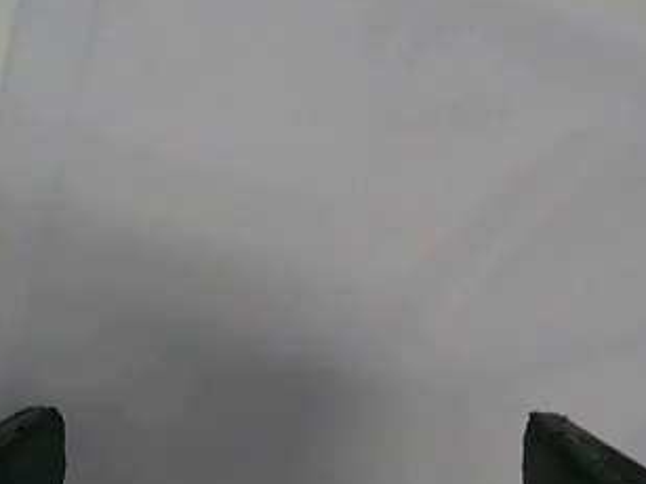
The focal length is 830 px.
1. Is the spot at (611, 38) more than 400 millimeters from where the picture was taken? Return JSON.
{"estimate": false}
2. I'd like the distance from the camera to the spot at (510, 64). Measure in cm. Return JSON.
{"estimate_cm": 24.0}
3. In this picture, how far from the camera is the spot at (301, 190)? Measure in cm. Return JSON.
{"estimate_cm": 23.2}
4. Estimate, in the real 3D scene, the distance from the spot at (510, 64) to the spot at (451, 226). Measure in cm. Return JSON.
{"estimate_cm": 4.8}
